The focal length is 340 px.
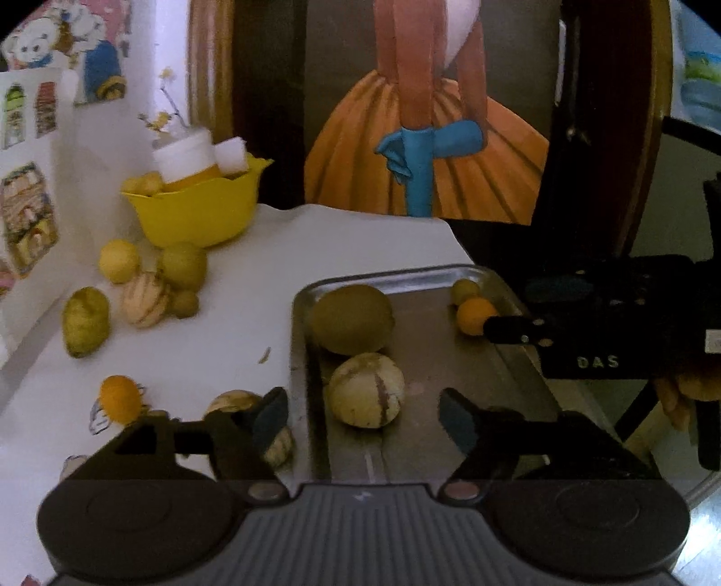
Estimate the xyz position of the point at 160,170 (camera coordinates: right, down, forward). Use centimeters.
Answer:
(-26.1, -18.2, 34.3)

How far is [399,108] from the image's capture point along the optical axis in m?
0.624

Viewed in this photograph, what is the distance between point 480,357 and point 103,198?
18.80 inches

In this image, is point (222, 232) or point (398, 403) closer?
point (398, 403)

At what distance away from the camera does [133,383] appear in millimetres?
187

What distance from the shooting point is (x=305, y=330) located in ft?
0.892

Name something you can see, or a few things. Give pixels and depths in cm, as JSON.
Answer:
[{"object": "small green fruit", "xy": [465, 291], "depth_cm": 28.6}, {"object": "small orange", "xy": [120, 399], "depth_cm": 17.3}, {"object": "metal tray", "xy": [419, 275], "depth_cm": 33.1}, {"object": "yellow bowl", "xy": [198, 212], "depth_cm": 34.7}, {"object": "brown-green round fruit", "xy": [352, 318], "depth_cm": 23.7}, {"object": "pale striped melon", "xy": [366, 390], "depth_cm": 18.6}]

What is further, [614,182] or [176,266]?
[614,182]

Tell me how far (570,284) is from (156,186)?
47.6cm

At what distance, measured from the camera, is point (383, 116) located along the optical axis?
2.087 feet

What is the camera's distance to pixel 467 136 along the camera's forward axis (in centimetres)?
66.2

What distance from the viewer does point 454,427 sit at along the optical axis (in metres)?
0.115

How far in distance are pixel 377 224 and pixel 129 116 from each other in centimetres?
42.3

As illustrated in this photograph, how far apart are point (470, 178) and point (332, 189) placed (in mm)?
328

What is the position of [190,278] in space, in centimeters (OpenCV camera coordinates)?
(-17.2, -3.4, 30.1)

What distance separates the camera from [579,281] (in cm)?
20.3

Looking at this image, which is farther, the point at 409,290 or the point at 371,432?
the point at 409,290

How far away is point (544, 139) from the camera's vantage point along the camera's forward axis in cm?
66.1
